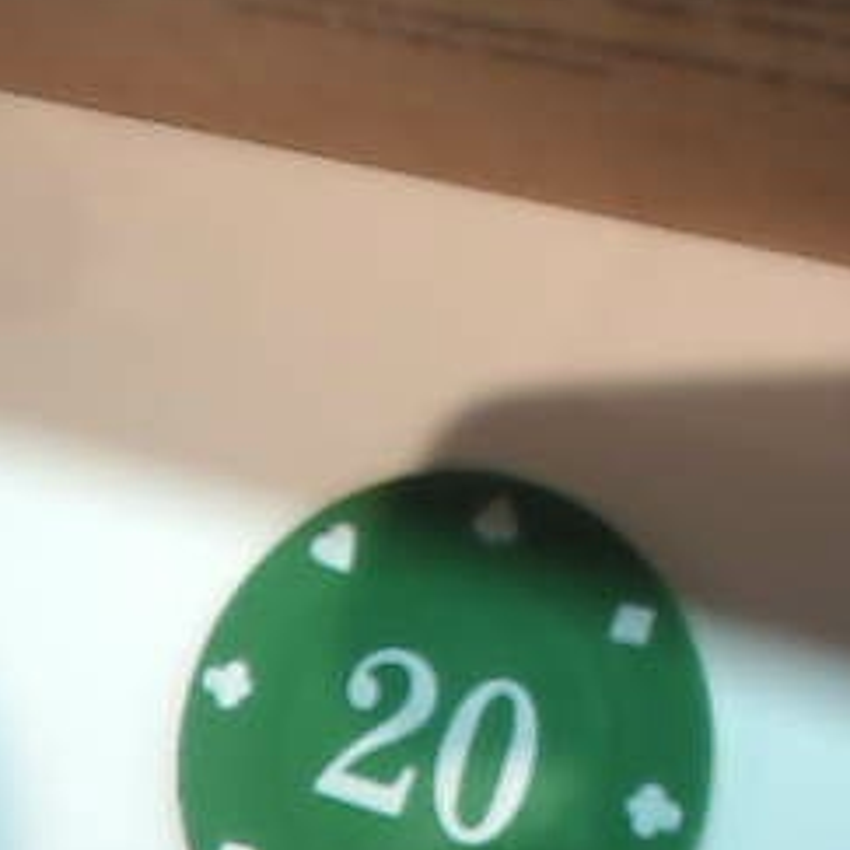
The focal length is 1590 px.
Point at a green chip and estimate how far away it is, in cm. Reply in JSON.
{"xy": [449, 697], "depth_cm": 11.1}
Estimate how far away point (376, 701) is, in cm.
11.2
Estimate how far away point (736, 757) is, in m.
0.106
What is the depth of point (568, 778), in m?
0.108
